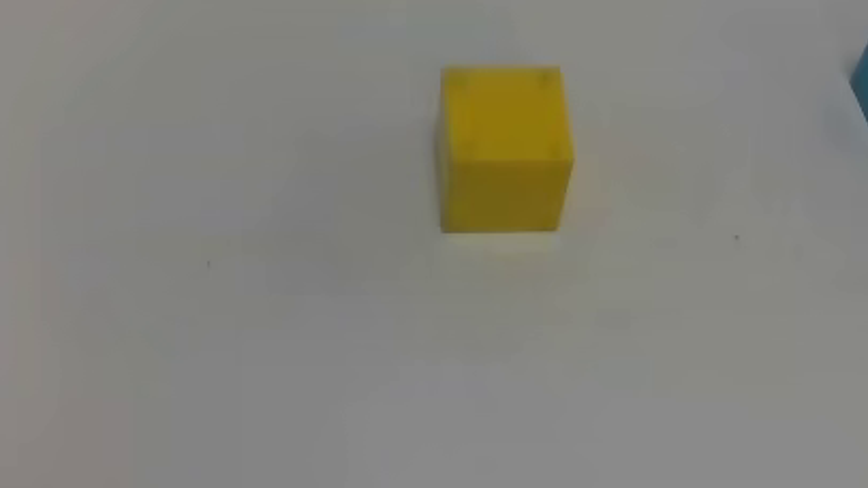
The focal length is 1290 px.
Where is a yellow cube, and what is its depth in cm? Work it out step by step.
Position in the image: (505, 146)
Opposite edges: (505, 69), (505, 230)
Apparent size = 230 - 69 = 161 px
Actual size ≈ 5.4 cm
Depth = focal length · actual size / apparent size = 1290 · 5.4 / 161 = 43.3 cm
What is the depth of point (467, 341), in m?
0.42
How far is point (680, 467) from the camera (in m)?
0.40
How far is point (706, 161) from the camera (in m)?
0.47
